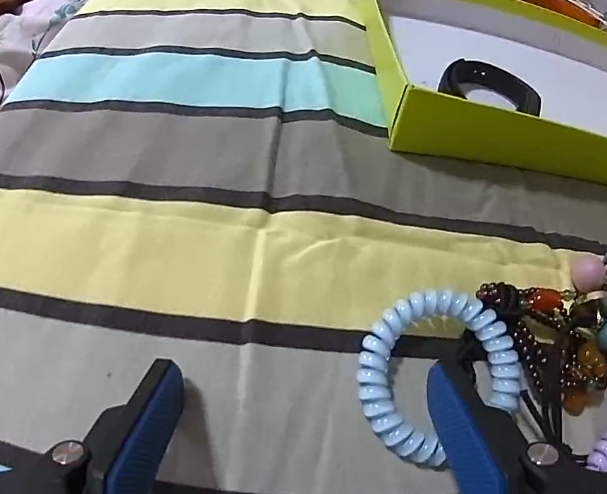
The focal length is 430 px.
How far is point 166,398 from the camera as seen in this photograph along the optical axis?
0.332ft

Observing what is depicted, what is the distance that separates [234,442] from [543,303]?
0.355 feet

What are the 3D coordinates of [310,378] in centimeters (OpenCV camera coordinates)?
(0.2, 3.9, 12.3)

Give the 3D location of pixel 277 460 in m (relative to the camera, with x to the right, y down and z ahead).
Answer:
(-0.007, 0.059, 0.109)

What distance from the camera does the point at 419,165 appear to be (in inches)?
7.00

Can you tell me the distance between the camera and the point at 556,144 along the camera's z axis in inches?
6.64

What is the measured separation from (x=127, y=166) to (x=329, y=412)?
0.394 feet

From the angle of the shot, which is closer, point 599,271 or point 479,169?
point 599,271

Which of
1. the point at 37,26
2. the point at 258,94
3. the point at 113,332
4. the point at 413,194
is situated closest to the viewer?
the point at 113,332

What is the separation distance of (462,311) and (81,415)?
0.394 feet

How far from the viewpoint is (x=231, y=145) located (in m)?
0.17

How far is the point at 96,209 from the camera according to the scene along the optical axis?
0.488 ft

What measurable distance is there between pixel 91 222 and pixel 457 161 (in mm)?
154

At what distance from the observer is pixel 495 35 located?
0.877ft

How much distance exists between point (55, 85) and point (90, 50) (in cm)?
3.6

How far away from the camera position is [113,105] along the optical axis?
0.18 metres

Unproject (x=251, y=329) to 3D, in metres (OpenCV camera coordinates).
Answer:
(-0.016, 0.025, 0.130)

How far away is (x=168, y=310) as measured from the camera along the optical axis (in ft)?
0.43

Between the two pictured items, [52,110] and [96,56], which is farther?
[96,56]

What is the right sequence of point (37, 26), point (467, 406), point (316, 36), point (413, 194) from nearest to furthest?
point (467, 406)
point (413, 194)
point (316, 36)
point (37, 26)

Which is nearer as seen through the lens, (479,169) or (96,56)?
(479,169)

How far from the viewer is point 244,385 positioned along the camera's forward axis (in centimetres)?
12.0

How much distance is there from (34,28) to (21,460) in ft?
1.41
